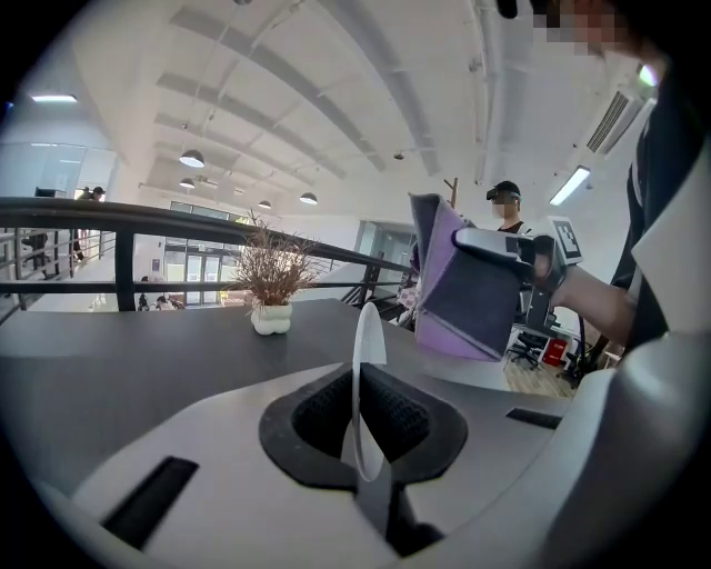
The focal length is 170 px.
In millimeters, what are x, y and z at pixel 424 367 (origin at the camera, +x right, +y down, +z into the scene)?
(185, 232, 404)

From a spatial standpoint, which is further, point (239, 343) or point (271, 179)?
point (271, 179)

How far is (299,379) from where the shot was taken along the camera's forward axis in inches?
10.45

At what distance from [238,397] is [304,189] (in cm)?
747.9

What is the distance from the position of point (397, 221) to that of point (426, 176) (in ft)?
4.850

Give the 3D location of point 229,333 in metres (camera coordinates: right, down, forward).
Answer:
(-0.301, 0.127, 0.337)

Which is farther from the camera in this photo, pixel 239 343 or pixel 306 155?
pixel 306 155

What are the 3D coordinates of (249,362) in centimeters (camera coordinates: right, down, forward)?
(-20.4, 15.8, 27.3)

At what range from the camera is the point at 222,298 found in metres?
6.485

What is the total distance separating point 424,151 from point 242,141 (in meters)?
4.969

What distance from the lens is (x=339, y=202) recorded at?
5419 mm

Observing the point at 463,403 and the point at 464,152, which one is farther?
the point at 464,152

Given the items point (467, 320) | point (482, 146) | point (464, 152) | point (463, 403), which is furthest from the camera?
point (464, 152)

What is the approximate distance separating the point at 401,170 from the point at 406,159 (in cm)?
51.0

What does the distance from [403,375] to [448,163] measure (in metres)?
4.651

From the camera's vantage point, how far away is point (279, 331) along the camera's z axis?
0.402 meters

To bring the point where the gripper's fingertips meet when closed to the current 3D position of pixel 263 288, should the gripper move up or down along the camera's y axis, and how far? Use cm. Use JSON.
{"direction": "up", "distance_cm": 3.6}

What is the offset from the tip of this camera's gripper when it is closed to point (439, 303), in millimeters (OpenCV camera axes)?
(125, -16, 141)

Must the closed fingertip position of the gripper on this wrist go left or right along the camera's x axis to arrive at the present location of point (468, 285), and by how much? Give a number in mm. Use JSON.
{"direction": "right", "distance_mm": 168}

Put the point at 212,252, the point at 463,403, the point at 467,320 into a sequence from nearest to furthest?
the point at 467,320
the point at 463,403
the point at 212,252

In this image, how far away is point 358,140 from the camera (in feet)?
11.056

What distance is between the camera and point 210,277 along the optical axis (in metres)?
6.241

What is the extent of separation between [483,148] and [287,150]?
4963 millimetres

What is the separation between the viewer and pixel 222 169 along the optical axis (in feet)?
15.125

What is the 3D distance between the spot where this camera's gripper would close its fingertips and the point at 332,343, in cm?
34.9

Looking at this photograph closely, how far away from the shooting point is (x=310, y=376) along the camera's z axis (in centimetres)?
27.9

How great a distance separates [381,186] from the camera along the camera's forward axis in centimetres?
459.8
